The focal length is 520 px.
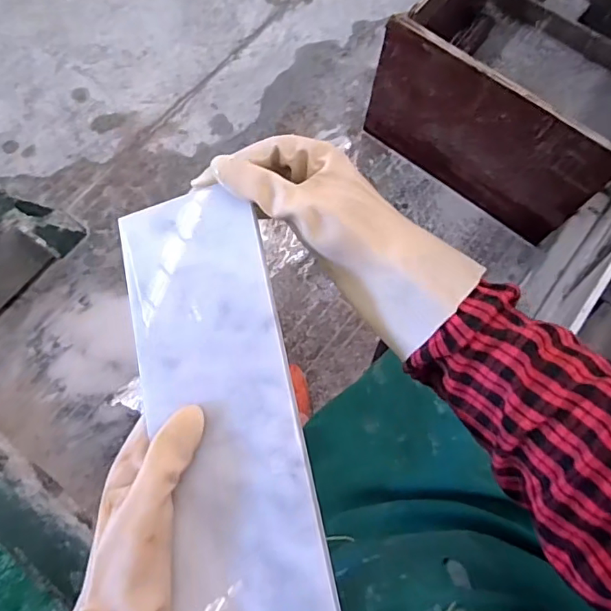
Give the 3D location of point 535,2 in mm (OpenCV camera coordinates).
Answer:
(725, -958, 1577)

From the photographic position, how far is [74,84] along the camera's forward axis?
4.730 ft

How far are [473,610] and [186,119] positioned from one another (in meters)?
1.378

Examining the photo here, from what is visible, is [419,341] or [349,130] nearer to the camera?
[419,341]

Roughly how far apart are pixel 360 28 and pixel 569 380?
1557 millimetres

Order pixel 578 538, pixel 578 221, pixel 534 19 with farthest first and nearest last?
1. pixel 534 19
2. pixel 578 221
3. pixel 578 538

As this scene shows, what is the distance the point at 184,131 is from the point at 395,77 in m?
0.605

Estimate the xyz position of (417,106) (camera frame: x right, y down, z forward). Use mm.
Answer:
(271, -484, 1221)

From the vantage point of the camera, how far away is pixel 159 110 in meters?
1.437

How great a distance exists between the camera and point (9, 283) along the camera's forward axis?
1.173 meters

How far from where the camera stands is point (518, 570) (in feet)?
1.274

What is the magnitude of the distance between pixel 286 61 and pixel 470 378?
1.403 metres

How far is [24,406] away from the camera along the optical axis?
3.938ft

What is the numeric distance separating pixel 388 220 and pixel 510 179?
1.016m

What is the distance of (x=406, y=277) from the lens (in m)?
0.324

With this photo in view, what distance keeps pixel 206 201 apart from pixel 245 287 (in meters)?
0.068

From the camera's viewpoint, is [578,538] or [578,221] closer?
[578,538]

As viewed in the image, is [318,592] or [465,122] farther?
[465,122]

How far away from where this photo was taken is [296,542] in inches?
12.27

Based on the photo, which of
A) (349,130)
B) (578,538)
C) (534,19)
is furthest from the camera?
(534,19)

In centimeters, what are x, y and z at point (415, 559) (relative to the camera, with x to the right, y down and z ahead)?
(7.7, 17.8, 38.4)

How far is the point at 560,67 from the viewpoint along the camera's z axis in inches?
60.57

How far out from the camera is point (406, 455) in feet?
1.849
